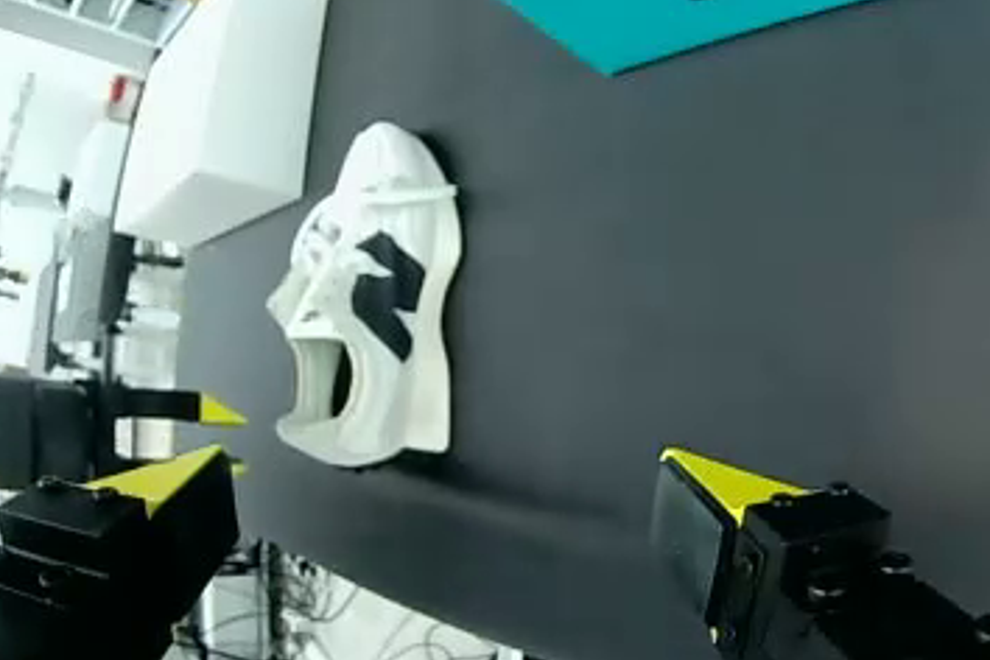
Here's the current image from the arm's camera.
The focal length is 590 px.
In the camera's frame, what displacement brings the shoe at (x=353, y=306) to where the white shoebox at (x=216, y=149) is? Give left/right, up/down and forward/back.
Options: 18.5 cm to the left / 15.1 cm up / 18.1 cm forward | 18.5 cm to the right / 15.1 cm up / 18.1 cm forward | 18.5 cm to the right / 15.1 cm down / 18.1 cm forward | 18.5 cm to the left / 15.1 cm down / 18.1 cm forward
18.5 cm to the left / 15.1 cm up / 18.1 cm forward
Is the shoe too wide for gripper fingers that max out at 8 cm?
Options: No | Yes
Yes
